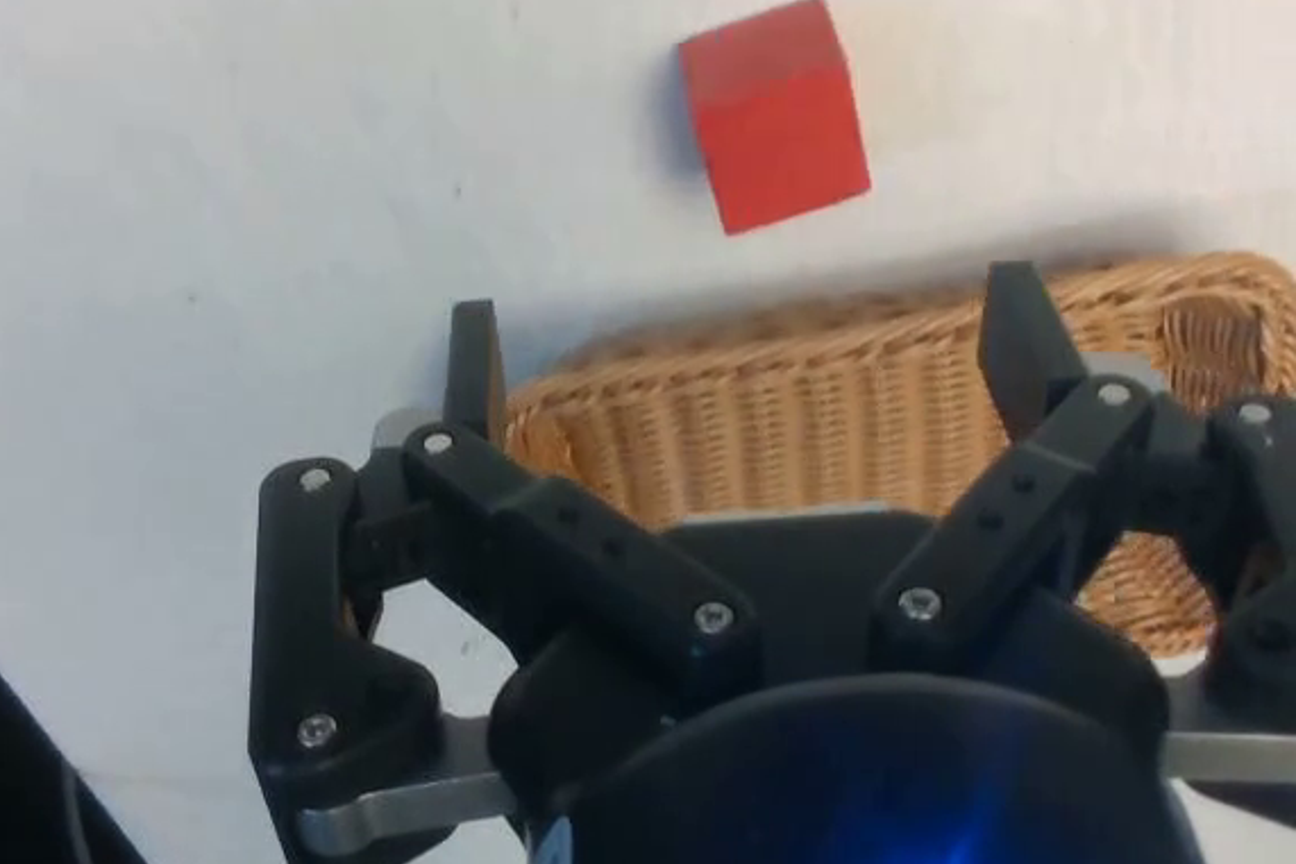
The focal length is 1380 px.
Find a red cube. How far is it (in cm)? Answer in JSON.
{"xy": [768, 82], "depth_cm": 42.8}
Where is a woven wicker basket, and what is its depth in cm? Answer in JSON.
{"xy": [825, 400], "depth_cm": 55.3}
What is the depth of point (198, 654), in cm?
66.8
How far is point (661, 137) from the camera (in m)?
0.49
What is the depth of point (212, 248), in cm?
51.4
